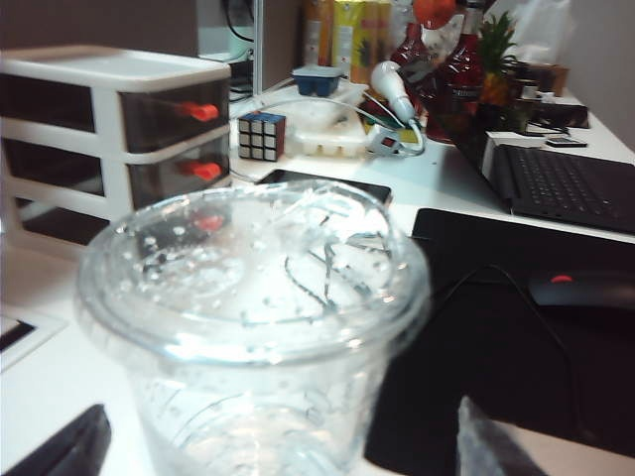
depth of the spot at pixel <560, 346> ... 13 inches.
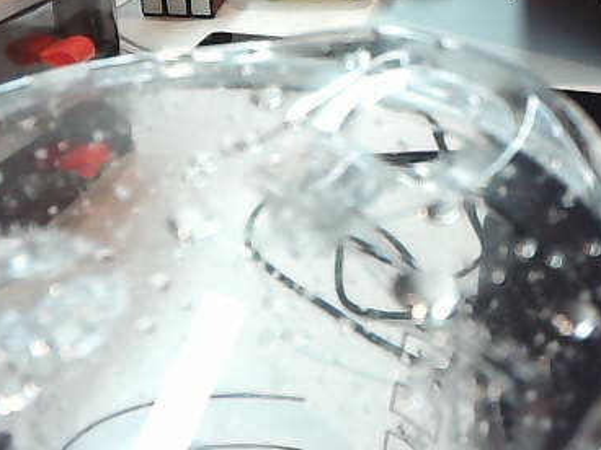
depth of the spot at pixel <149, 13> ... 23 inches.
